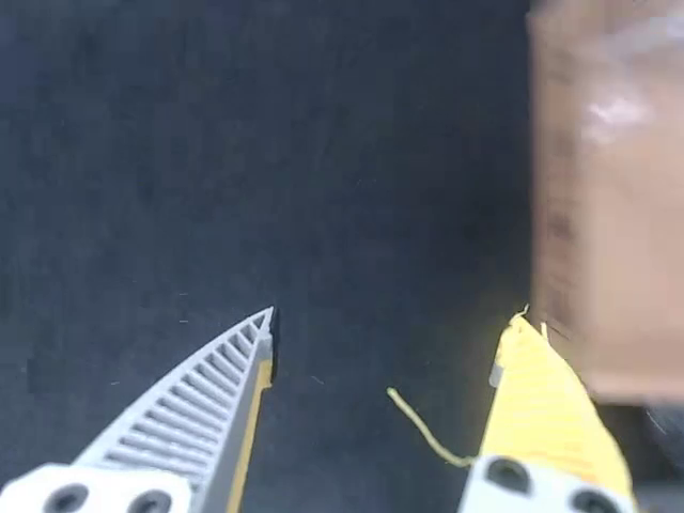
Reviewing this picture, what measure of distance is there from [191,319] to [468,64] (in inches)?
6.87

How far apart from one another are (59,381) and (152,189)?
0.344 ft

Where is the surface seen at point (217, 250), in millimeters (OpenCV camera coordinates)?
(-54, 0, 231)

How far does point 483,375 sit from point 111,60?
22.8cm

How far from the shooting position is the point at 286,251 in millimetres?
229

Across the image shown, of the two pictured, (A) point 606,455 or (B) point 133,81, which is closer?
(A) point 606,455

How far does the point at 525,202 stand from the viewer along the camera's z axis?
0.22 m

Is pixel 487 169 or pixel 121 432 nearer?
pixel 121 432

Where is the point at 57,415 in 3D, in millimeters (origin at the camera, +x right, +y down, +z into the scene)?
(-134, 81, 240)

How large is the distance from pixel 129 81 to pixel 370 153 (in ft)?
0.39

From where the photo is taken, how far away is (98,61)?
23.0 cm

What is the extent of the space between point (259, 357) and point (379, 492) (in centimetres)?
15.5

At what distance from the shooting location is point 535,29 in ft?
0.71

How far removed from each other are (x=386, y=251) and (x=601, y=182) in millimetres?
100

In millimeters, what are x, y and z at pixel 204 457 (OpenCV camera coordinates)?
(-22, 36, 85)

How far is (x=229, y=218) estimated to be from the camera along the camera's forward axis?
0.755 ft

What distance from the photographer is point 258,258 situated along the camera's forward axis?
0.755 feet

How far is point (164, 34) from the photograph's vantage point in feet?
0.75

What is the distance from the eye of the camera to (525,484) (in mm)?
74

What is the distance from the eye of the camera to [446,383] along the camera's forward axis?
22.7 centimetres
